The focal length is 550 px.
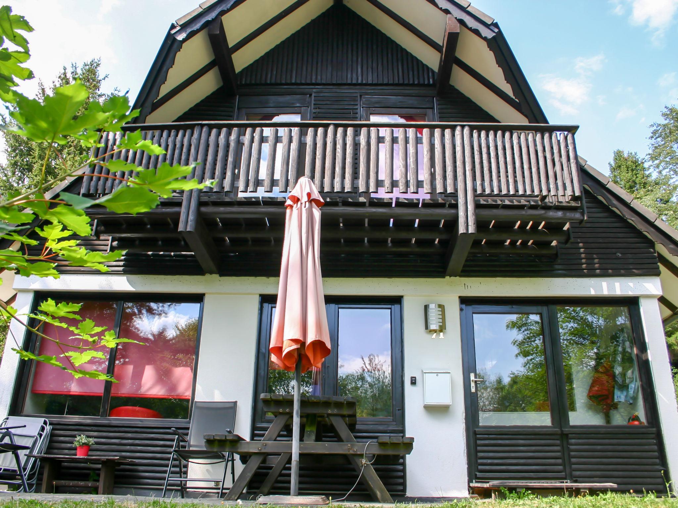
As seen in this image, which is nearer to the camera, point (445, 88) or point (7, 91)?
point (7, 91)

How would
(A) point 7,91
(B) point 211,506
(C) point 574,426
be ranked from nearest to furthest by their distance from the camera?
1. (A) point 7,91
2. (B) point 211,506
3. (C) point 574,426

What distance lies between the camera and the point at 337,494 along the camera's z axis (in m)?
6.07

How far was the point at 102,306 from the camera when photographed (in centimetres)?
715

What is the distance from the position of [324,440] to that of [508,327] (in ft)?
8.72

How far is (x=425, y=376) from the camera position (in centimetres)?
641

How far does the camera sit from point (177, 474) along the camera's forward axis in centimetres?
625

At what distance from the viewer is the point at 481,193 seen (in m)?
5.95

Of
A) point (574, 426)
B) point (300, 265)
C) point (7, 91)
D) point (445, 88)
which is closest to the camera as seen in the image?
point (7, 91)

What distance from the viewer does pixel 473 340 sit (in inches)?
265

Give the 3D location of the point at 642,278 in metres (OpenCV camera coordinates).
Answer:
(3.77, 0.31, 6.79)

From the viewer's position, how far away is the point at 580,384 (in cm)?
654

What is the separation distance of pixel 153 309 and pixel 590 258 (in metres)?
5.64

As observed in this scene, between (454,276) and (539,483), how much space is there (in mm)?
2617

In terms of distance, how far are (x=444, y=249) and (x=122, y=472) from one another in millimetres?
4605

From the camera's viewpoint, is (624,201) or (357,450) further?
(624,201)

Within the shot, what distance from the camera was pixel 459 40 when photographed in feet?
26.0

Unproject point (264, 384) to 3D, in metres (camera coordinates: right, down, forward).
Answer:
(-0.90, 1.58, 6.60)

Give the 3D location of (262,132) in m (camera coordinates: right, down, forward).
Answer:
(-0.89, -1.41, 6.34)

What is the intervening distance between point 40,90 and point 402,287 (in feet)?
52.3

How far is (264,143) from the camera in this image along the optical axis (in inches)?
249

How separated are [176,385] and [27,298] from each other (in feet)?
7.64

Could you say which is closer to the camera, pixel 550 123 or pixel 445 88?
pixel 550 123
